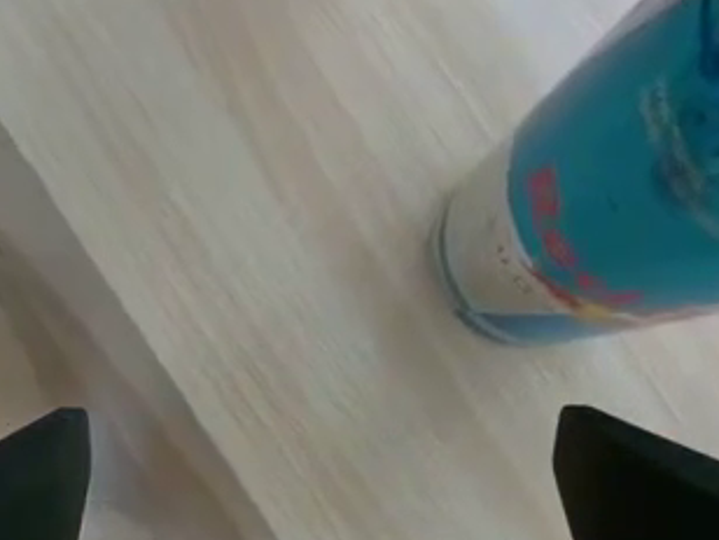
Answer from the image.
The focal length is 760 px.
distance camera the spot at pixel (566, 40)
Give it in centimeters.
approx. 23.9 centimeters
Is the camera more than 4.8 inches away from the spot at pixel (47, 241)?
yes
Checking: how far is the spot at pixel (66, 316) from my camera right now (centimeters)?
approx. 24.4 centimeters
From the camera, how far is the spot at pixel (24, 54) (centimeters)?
approx. 21.2 centimeters
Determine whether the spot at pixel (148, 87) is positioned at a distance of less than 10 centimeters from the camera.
no
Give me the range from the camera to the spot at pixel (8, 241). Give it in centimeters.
approx. 24.5 centimeters
